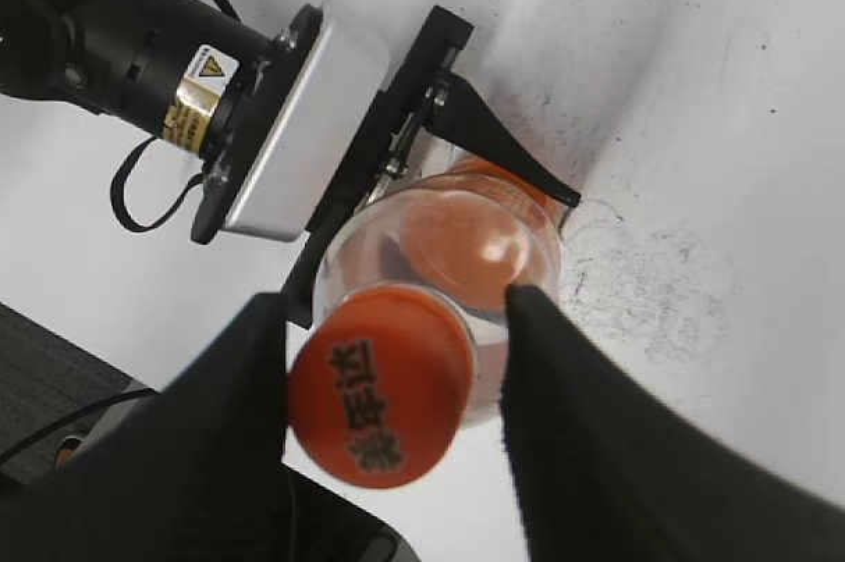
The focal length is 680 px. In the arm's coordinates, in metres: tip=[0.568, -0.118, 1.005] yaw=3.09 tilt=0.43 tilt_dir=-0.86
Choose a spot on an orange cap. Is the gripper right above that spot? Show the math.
Orange cap: at (379, 402)
Going straight down, the gripper lands at: (396, 346)
Gap right in the picture ≈ 0.003 m
Gap up in the picture ≈ -0.002 m
Picture right, in the arm's axes = (cos(yaw), sin(yaw)) = (cos(3.09), sin(3.09)) = (-0.999, 0.052)
Picture up, in the arm's axes = (-sin(yaw), cos(yaw)) = (-0.052, -0.999)
Move = gap right × picture right + gap up × picture up = 0.003 × (-0.999, 0.052) + (-0.002) × (-0.052, -0.999) = (-0.003, 0.002) m
Goal = tip + move = (0.568, -0.118) + (-0.003, 0.002) = (0.565, -0.116) m
Length of the move = √((-0.003)² + 0.002²) = 0.004 m
Lined up (within 0.02 m)? 0.004 < 0.02, so yes
